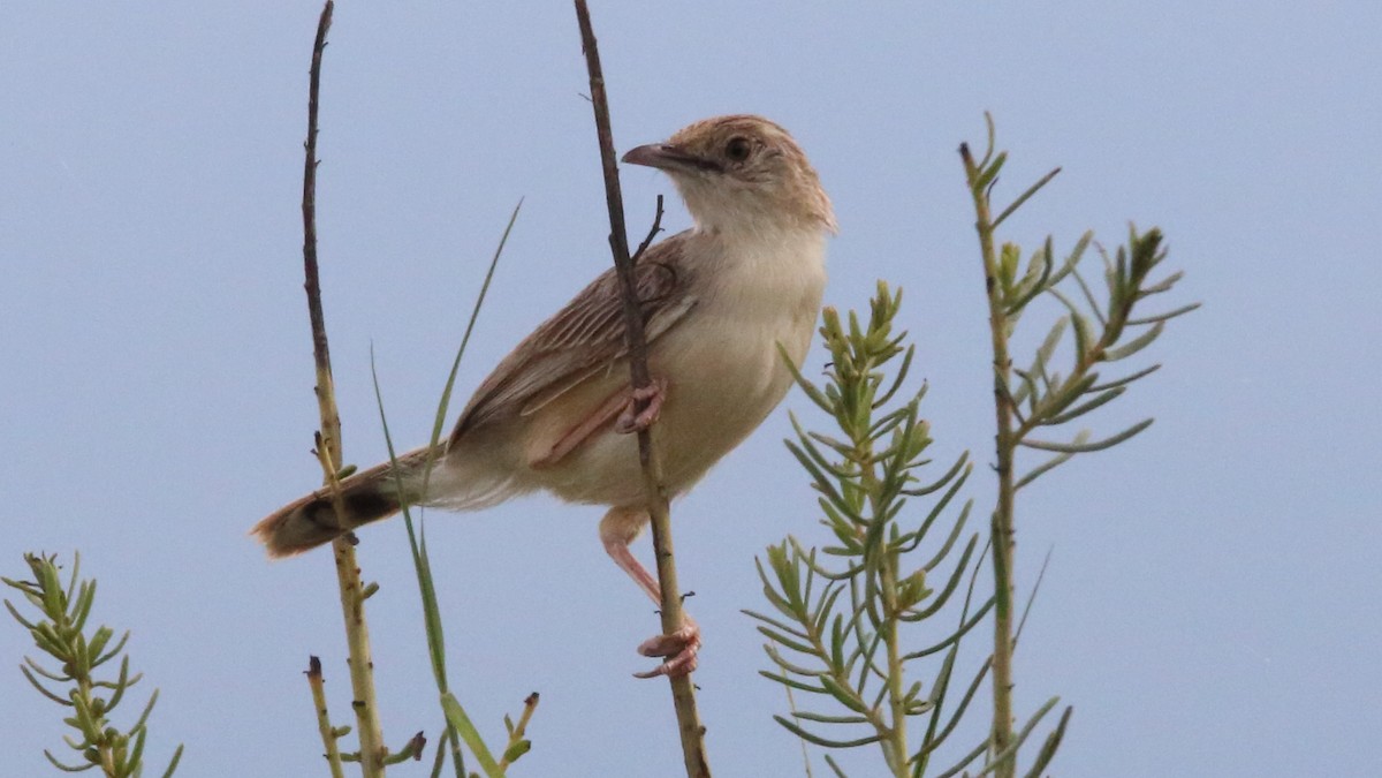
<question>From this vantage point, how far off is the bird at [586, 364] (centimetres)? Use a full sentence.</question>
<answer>The camera sees the bird at [586, 364] at a depth of 36 cm.</answer>
